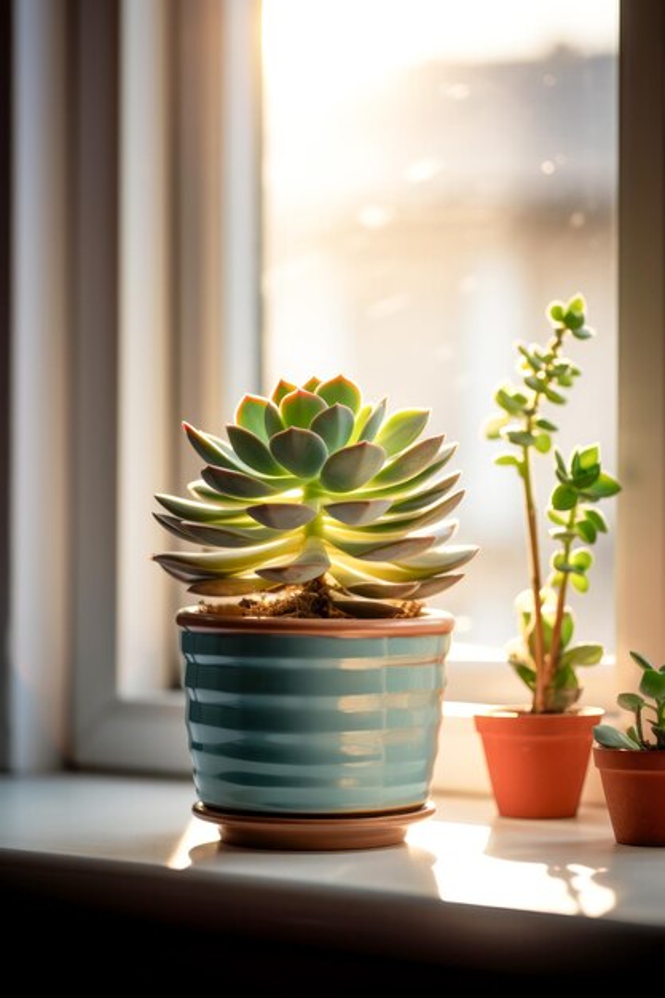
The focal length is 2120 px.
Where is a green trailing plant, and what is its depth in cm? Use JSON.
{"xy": [565, 512], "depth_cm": 102.7}
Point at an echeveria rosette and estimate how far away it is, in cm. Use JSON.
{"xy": [321, 502], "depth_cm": 95.9}
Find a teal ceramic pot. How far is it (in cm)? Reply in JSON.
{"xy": [314, 711], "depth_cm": 94.0}
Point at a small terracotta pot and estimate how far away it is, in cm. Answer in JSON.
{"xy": [536, 759], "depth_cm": 100.9}
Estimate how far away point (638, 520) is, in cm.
103.5
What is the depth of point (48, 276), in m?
1.22
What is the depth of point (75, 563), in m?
1.21
